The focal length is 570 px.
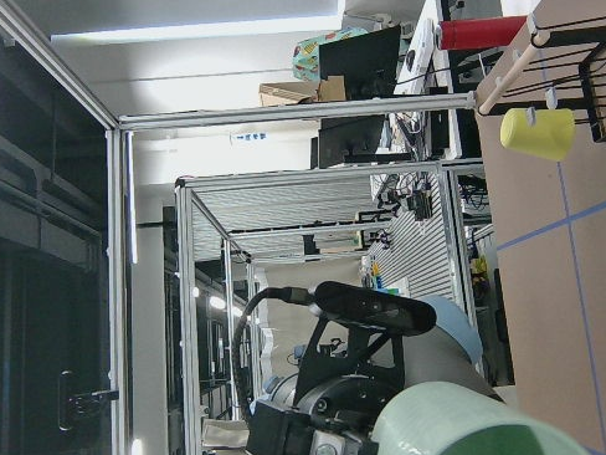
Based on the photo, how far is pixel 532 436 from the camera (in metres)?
0.26

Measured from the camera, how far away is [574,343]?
102.1 cm

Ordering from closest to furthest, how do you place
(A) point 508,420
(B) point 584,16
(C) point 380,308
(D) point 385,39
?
(A) point 508,420 < (C) point 380,308 < (B) point 584,16 < (D) point 385,39

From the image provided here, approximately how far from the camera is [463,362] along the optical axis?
1.479 feet

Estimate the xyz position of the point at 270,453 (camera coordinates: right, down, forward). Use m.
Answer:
(-0.017, 0.118, 0.302)

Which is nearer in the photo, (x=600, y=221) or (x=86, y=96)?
(x=600, y=221)

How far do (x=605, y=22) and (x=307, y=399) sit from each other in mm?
753

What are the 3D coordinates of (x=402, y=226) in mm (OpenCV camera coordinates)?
(495, -3, 2826)

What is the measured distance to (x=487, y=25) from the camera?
1.28 metres

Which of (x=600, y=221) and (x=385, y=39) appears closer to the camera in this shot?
(x=600, y=221)

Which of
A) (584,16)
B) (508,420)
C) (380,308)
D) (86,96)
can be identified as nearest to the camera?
(508,420)

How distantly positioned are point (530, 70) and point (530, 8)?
381 mm

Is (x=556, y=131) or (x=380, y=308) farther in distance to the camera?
(x=556, y=131)

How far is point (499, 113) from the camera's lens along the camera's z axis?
2.862 feet

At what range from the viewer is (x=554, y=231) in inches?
41.71

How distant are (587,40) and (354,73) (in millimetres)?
1683

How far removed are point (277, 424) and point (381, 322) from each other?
0.405 ft

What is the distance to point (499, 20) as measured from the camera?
4.207ft

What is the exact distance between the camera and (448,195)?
2047mm

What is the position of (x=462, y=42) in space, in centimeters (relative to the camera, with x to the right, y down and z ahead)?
(36.4, -42.1, 129.1)

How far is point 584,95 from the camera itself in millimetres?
878

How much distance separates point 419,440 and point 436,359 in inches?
8.15

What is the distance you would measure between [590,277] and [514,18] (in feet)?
2.16
